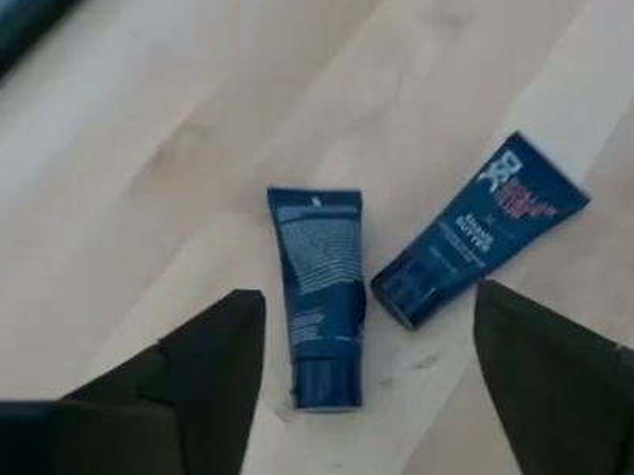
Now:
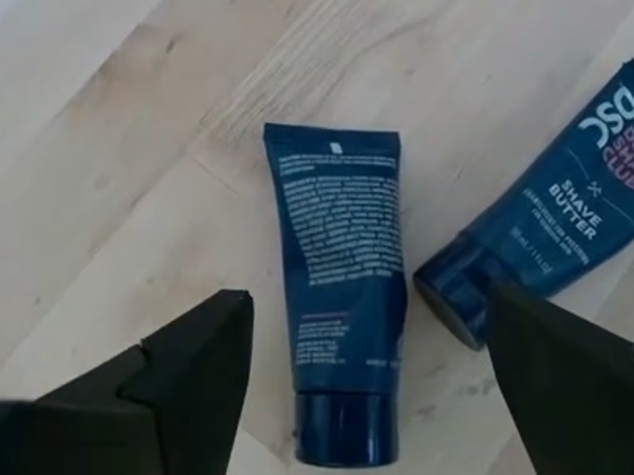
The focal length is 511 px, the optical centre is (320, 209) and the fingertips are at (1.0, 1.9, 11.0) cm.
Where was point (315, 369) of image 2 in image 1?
[304, 345]
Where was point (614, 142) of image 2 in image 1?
[502, 188]
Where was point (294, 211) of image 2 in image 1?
[288, 245]
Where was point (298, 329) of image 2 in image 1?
[293, 322]
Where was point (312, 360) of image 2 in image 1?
[302, 340]
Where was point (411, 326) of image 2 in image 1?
[372, 319]
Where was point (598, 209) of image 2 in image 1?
[492, 233]
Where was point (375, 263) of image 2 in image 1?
[341, 274]
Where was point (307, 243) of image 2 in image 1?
[298, 265]
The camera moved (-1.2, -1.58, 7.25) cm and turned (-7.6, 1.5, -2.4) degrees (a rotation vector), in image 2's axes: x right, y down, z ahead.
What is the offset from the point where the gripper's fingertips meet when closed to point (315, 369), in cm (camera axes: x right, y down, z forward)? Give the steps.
Match in image 1: (304, 345)
Lens distortion: small
Without the rotation = (304, 345) rotated by (7.6, -1.5, 2.4) degrees = (287, 274)
Shift in y = 274 - 369 = -95 px
Pixels from centre = 274 - 209 = 65 px
Depth = (focal length × move down - pixels from centre × move ahead) / shift = (511 × (-1.58) - 65 × 7.25) / (-95) = (-807.38 - 471.25) / (-95) = -1278.63 / (-95) = 13.5 cm
Right of the camera = (x - centre x) × depth / focal length = (315 - 320) × 13.5 / 511 = -0.1 cm
Down from the camera = (y - centre y) × depth / focal length = (369 - 209) × 13.5 / 511 = 4.2 cm
From the fingertips = (right, down, depth) - fingertips = (-0.1, 4.2, 13.5) - (1.0, 1.9, 11.0) = (-1.1, 2.3, 2.5) cm
Between the fingers? no
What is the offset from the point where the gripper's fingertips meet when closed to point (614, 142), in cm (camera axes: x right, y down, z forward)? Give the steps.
Match in image 1: (502, 188)
Lens distortion: small
Without the rotation = (502, 188) rotated by (7.6, -1.5, 2.4) degrees = (492, 127)
Shift in x = 492 - 614 = -122 px
Pixels from centre = 492 - 320 = 172 px
Depth = (focal length × move right - pixels from centre × move ahead) / shift = (511 × (-1.2) - 172 × 7.25) / (-122) = (-613.2 - 1247) / (-122) = -1860.2 / (-122) = 15.2 cm
Right of the camera = (x - centre x) × depth / focal length = (614 - 320) × 15.2 / 511 = 8.7 cm
Down from the camera = (y - centre y) × depth / focal length = (142 - 209) × 15.2 / 511 = -2.0 cm
From the fingertips = (right, down, depth) - fingertips = (8.7, -2.0, 15.2) - (1.0, 1.9, 11.0) = (7.7, -3.9, 4.2) cm
Between the fingers? no
